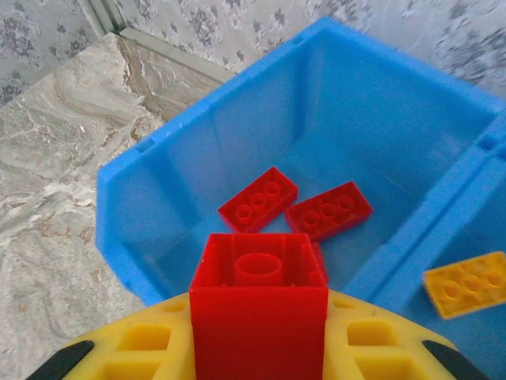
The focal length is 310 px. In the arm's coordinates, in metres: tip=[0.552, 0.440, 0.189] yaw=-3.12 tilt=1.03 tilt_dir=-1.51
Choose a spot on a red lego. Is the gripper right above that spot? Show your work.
Red lego: at (258, 290)
Spot straight below the gripper: (257, 307)
Offset right in the picture: about 0.003 m
Offset up in the picture: about -0.004 m
Picture right, in the arm's axes = (cos(yaw), sin(yaw)) = (cos(-3.12), sin(-3.12)) = (-1.000, -0.022)
Picture up, in the arm's axes = (-sin(yaw), cos(yaw)) = (0.022, -1.000)
Move = offset right * picture right + offset up * picture up = 0.003 * (-1.000, -0.022) + (-0.004) * (0.022, -1.000) = (-0.003, 0.004) m
Goal = tip + move = (0.552, 0.440) + (-0.003, 0.004) = (0.549, 0.444) m
Length of the move = sqrt((-0.003)^2 + 0.004^2) = 0.005 m
Lined up (within 0.02 m)? 0.005 < 0.02, so yes
